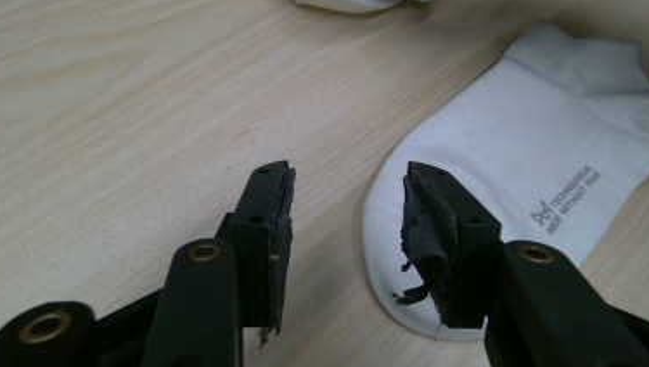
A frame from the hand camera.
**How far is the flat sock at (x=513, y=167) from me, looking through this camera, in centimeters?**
15.8 centimeters.

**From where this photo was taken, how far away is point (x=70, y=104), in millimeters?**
143 millimeters.

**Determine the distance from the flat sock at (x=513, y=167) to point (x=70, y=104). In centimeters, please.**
18.1 centimeters.

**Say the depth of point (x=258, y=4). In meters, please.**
0.183 meters.

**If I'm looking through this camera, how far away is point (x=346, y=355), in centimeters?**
11.8 centimeters.

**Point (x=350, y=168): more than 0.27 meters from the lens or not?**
No.

